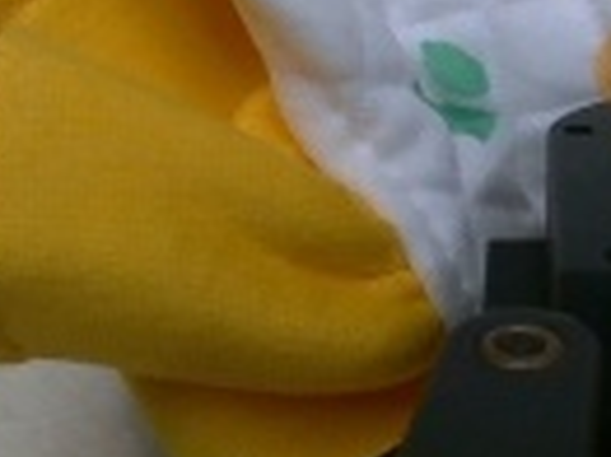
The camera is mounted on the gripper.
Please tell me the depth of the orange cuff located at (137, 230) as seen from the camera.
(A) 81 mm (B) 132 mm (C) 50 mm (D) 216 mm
(A)
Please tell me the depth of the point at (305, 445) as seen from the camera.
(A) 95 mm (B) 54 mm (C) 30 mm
(A)
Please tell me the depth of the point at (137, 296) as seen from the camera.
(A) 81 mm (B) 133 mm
(A)
